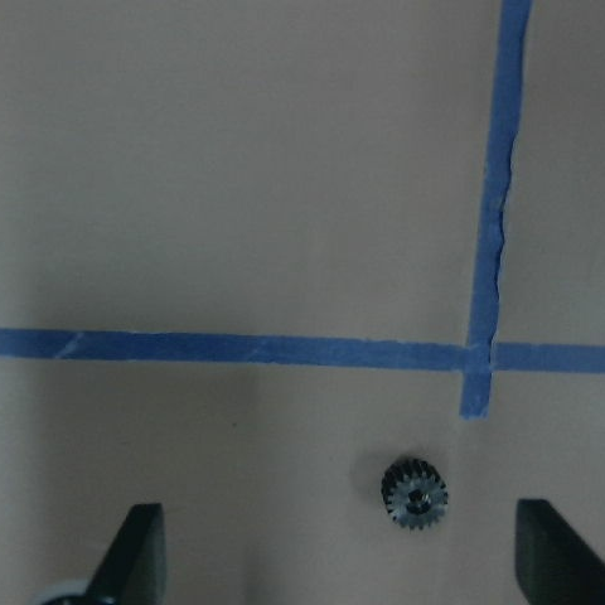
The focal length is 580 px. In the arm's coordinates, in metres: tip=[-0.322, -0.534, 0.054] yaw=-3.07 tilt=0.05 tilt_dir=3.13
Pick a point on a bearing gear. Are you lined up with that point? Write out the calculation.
Bearing gear: pixel (415, 490)
Spot straight below the gripper: (321, 453)
Gap right in the picture ≈ 0.032 m
Gap up in the picture ≈ -0.012 m
Picture right, in the arm's axes = (cos(yaw), sin(yaw)) = (cos(-3.07), sin(-3.07)) = (-0.997, -0.072)
Picture up, in the arm's axes = (-sin(yaw), cos(yaw)) = (0.072, -0.997)
Move = gap right · picture right + gap up · picture up = 0.032 · (-0.997, -0.072) + (-0.012) · (0.072, -0.997) = (-0.033, 0.010) m
Target = tip + move = (-0.322, -0.534) + (-0.033, 0.010) = (-0.355, -0.524) m
Distance to move = √((-0.033)² + 0.010²) = 0.034 m
Lined up (within 0.02 m)? 0.034 ≥ 0.02, so no
